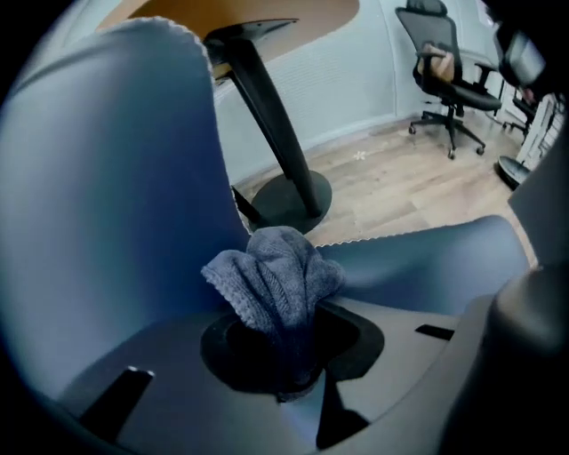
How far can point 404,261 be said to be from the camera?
0.374 feet

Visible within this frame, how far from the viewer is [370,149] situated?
75.5 cm

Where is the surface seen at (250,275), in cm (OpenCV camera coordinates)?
(-2.1, 2.8, 7.4)

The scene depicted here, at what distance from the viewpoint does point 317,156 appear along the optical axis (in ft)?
3.014

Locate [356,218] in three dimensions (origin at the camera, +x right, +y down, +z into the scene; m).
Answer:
(0.329, -0.044, 0.586)

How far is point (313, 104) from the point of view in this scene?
0.755 meters

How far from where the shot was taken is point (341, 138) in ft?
3.037

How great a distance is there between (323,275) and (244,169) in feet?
4.047

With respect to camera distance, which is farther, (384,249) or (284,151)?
(284,151)

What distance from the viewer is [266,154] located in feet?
3.418

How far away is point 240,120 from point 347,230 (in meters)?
1.028

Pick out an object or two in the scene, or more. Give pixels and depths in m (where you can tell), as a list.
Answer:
- seat [428,259]
- bunched grey-blue cloth [276,275]: 0.078 m
- backrest [107,177]
- black office chair [448,80]

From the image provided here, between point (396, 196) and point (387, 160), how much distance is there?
299 millimetres

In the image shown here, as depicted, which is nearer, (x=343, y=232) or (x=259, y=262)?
(x=259, y=262)

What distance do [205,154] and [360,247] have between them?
0.178 metres

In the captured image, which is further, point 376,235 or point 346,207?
point 346,207

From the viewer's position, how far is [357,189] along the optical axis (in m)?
0.652

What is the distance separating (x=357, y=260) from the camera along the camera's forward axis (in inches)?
5.37
